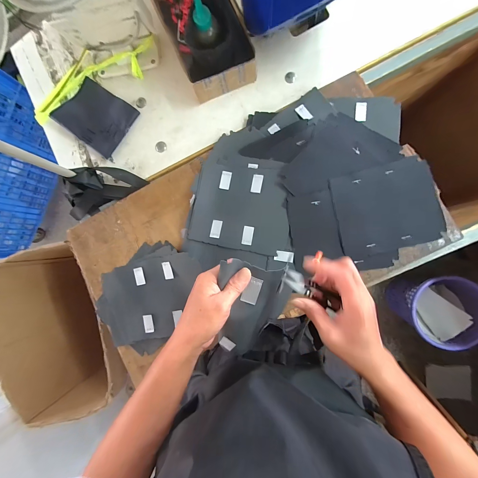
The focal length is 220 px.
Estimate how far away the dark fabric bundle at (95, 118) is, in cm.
51.3
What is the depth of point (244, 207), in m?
0.434
